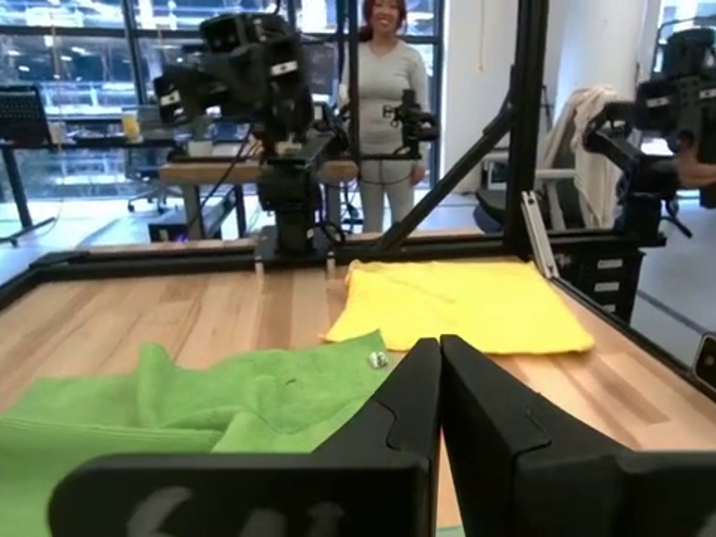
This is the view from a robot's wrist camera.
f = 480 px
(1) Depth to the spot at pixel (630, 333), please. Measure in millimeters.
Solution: 510
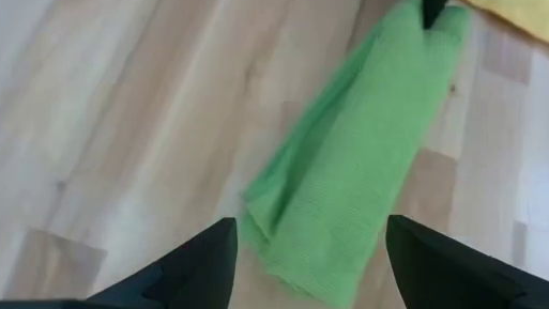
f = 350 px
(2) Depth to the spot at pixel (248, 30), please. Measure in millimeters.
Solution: 216
